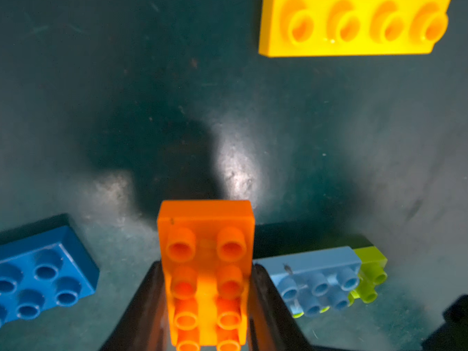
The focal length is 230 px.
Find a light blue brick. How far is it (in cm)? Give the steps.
Position in the image: (314, 278)
Edges: (306, 252), (315, 315)
Apparent span = sqrt((315 - 306)^2 + (315 - 252)^2) = 64 px
Physical span: about 3.2 cm
Distance from the camera = focal length * physical span / apparent span = 230 * 3.2 / 64 = 11.5 cm
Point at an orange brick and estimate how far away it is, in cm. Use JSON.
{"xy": [206, 229], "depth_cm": 7.6}
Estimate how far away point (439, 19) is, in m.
0.077
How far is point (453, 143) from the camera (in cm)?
12.0
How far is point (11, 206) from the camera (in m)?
0.092
